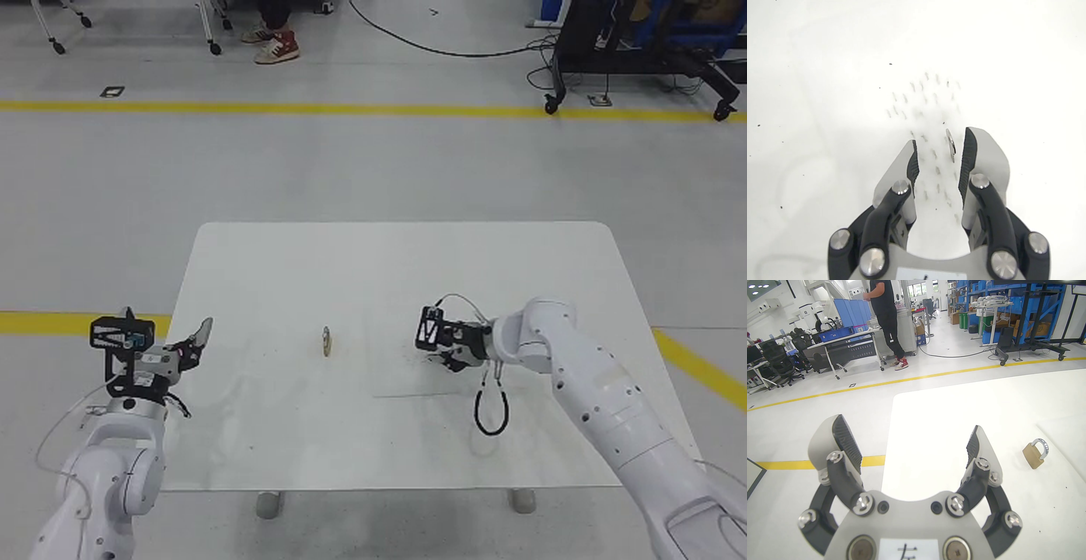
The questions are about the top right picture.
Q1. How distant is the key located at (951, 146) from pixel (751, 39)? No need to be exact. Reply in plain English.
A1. Just about 19 centimetres.

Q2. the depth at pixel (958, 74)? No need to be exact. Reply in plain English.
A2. Approximately 14 centimetres.

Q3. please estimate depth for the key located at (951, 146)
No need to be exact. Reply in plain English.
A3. The camera is 15 centimetres from the key located at (951, 146).

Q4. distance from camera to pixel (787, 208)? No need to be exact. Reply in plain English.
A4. Its depth is about 15 centimetres.

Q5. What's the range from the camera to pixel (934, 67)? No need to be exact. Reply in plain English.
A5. 14 centimetres.

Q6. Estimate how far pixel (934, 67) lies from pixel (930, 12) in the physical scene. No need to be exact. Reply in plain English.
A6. Roughly 5 centimetres.

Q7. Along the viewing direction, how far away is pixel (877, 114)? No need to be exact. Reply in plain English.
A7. 15 centimetres from the camera.

